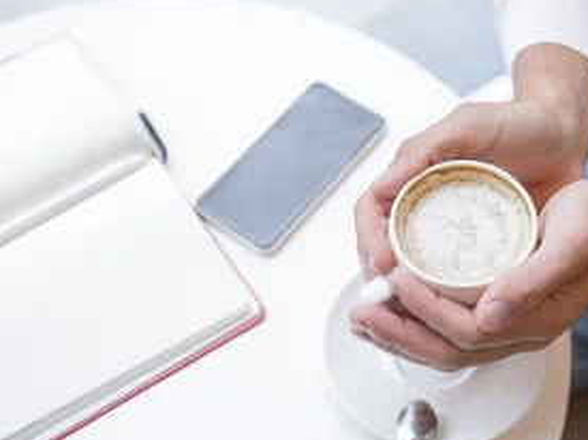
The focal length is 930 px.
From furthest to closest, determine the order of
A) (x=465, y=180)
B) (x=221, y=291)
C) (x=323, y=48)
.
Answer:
(x=323, y=48) → (x=221, y=291) → (x=465, y=180)

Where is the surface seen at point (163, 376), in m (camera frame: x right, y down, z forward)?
(-0.12, 0.15, 0.87)

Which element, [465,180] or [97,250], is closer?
[465,180]

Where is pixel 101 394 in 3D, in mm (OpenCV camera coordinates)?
(-177, 161, 865)

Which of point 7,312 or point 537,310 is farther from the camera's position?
point 7,312

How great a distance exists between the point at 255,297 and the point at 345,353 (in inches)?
4.2

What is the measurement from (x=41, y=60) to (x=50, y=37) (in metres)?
0.09

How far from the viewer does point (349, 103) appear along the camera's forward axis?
999mm

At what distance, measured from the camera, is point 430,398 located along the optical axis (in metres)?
0.84

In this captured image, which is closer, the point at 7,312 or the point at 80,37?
the point at 7,312

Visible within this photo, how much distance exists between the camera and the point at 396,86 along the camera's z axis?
3.35 feet

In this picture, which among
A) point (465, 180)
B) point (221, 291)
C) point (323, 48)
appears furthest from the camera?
point (323, 48)

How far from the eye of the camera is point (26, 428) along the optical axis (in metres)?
0.84

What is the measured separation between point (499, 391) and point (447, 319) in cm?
19

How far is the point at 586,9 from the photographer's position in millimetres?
1006

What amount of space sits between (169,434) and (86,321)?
13cm

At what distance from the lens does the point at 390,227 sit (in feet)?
2.31

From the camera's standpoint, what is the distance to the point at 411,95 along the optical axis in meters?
1.01

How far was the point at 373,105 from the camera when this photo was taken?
39.7 inches

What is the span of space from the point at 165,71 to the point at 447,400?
1.58ft

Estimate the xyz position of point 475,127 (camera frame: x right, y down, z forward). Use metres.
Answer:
(0.16, -0.08, 0.81)

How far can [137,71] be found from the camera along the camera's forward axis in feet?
3.46

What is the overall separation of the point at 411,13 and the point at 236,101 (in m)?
0.94
